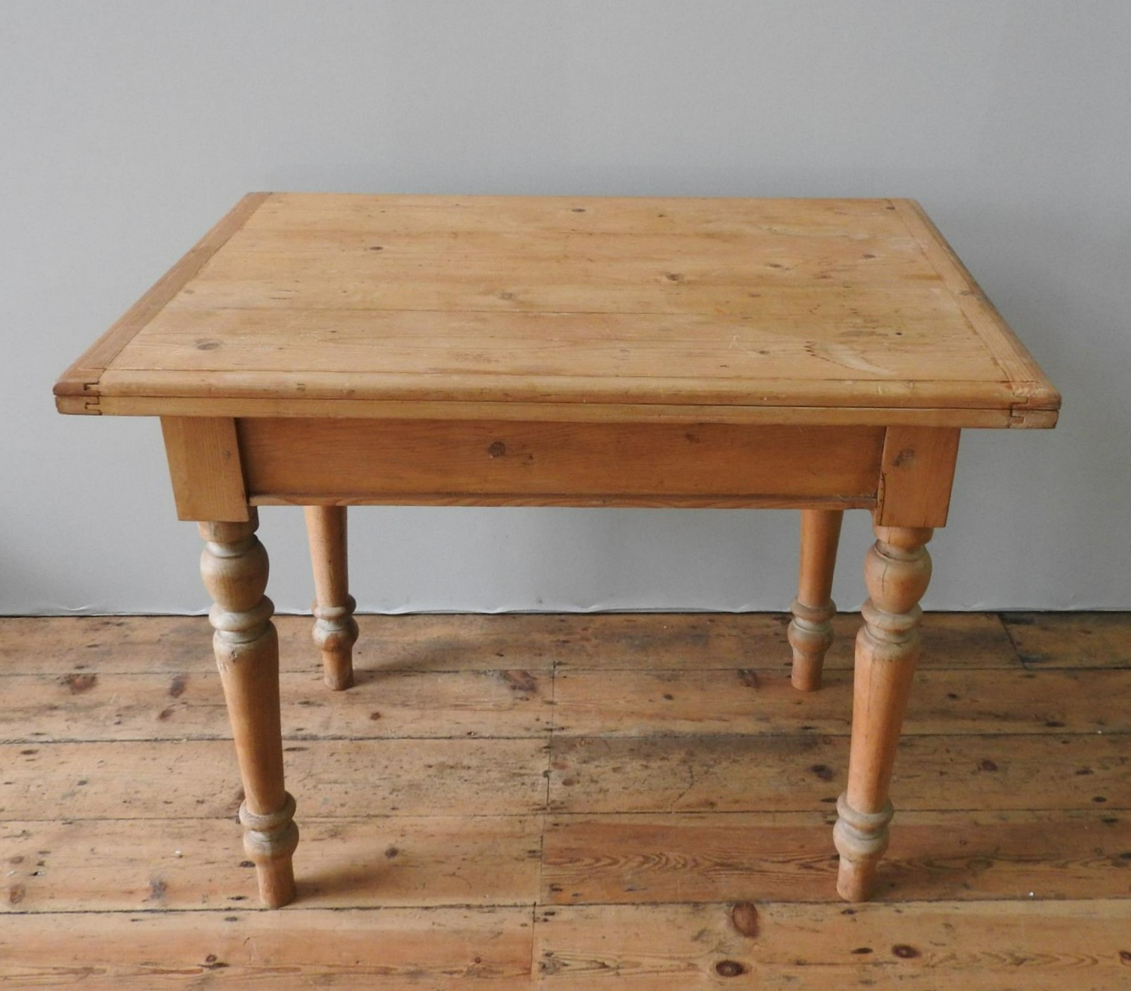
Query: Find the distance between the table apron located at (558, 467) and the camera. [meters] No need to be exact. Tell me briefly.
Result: 1.9 m or so.
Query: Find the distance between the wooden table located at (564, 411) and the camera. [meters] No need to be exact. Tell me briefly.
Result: 1.8 m or so.
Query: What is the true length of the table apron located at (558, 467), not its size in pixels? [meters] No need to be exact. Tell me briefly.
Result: Probably 0.8 m.
